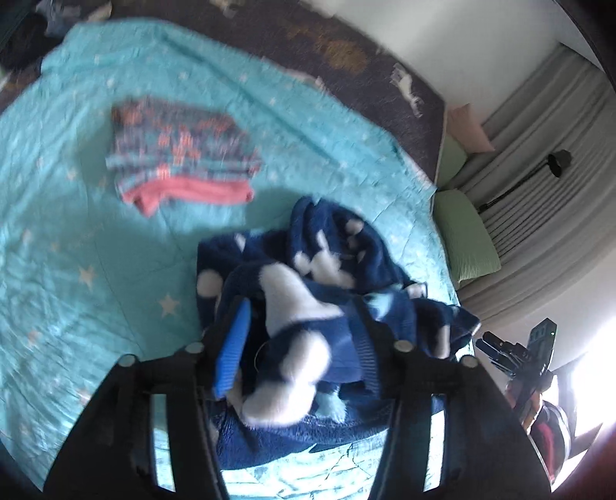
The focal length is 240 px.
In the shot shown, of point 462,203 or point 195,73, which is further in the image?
point 462,203

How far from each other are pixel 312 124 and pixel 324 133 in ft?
0.16

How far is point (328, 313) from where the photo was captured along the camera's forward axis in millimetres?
128

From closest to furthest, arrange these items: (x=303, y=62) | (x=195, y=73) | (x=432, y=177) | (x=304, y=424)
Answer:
1. (x=304, y=424)
2. (x=195, y=73)
3. (x=303, y=62)
4. (x=432, y=177)

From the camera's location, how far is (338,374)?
0.16 metres

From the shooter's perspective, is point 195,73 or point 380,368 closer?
point 380,368

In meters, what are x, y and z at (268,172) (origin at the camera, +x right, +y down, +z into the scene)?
(-0.051, -0.122, 0.396)

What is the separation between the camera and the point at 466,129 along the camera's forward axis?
1012 mm

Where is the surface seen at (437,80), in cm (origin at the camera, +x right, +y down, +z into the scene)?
(79.5, -92.4, 92.8)

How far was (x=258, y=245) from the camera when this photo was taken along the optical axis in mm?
278

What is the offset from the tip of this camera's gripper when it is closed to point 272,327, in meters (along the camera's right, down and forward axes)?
(-0.014, 0.012, -0.006)

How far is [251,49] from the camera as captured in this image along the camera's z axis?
61.4 cm

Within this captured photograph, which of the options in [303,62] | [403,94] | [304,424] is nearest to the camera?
[304,424]

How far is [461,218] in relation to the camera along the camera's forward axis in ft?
3.46

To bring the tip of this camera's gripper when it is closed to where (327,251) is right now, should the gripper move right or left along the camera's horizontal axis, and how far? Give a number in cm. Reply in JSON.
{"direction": "right", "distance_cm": 3.9}

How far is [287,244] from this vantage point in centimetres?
28.9

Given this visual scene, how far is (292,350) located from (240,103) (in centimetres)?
64.8

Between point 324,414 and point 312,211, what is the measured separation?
0.25 m

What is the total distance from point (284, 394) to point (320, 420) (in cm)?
9.3

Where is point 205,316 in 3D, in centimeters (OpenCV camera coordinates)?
(-8.7, 6.8, 20.2)

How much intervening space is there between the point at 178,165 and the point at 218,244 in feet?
0.35

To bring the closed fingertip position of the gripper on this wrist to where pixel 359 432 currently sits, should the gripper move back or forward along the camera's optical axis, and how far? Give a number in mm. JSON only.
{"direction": "forward", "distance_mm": 26}

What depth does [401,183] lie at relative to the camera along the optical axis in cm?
90.1

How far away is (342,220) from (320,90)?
0.60 m

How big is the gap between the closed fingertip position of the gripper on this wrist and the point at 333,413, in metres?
0.12

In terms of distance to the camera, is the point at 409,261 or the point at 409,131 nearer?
the point at 409,261

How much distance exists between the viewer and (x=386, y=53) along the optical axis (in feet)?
2.69
